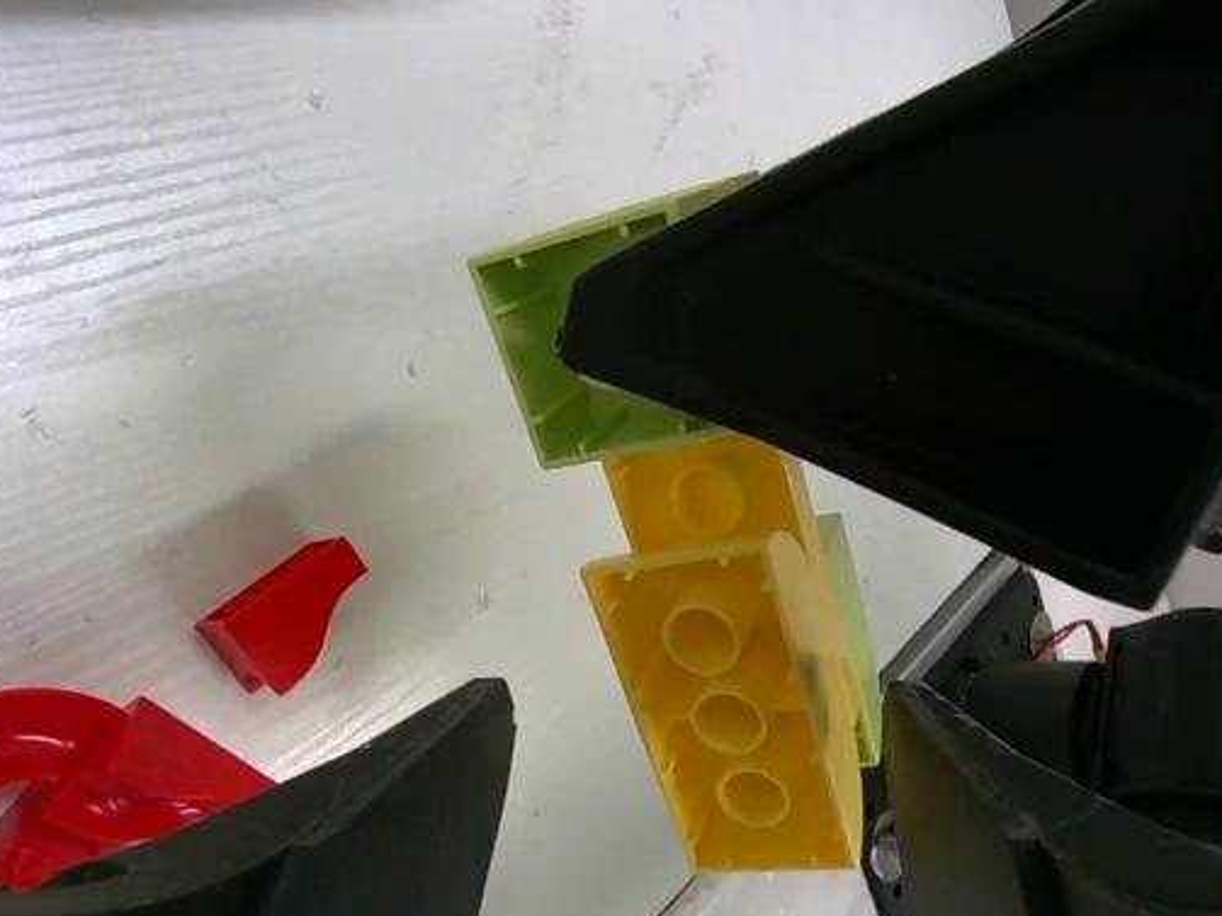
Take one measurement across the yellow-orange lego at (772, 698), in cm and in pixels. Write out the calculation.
Actual span ≈ 3.6 cm
Edge pixels: (644, 738), (846, 676)
Span in pixels = √((846 - 644)² + (738 - 676)²) = 211 px
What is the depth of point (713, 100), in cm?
32.5
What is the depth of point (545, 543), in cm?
26.5
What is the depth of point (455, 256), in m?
0.245
